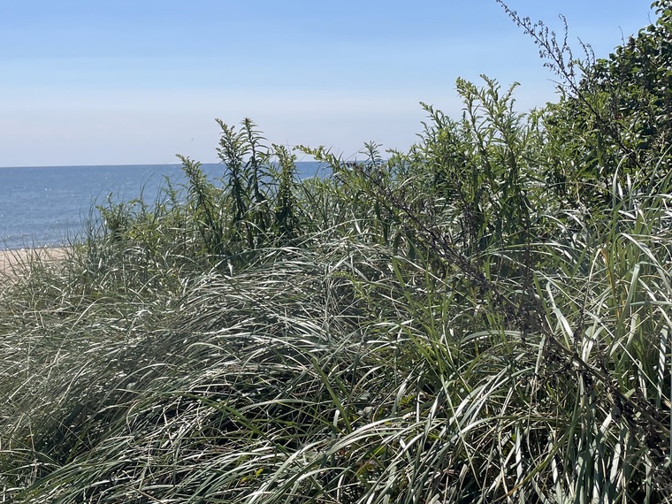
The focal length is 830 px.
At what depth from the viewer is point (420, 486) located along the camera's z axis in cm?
287

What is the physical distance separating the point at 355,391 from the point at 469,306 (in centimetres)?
67

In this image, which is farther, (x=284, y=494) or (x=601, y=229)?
(x=601, y=229)

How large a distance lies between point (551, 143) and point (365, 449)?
117 inches

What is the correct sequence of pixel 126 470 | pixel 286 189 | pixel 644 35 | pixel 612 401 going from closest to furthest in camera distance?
pixel 612 401 → pixel 126 470 → pixel 644 35 → pixel 286 189

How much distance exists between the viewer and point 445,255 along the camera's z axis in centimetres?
338

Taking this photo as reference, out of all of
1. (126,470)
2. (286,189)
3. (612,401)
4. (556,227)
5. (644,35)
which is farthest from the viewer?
(286,189)

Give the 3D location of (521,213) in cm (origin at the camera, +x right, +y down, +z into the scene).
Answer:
(113, -24, 504)

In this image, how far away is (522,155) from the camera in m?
5.25

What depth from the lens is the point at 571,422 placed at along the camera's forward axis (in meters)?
2.71

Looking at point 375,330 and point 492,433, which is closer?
point 492,433

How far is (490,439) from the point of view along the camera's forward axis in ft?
9.83

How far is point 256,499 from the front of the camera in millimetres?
3181

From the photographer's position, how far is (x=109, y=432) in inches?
167

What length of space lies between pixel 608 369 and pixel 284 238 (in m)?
3.85

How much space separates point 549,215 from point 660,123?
0.77 m

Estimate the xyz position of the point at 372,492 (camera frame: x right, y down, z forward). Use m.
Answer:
(0.13, 0.81, 2.89)

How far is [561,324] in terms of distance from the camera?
10.1 ft

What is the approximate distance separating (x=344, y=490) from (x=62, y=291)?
4.74m

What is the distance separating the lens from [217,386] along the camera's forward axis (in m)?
4.15

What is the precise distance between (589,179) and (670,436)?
8.13 feet

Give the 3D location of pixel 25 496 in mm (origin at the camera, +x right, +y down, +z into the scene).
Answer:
(-1438, 1128, 4028)

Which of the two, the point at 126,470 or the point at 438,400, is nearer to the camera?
the point at 438,400
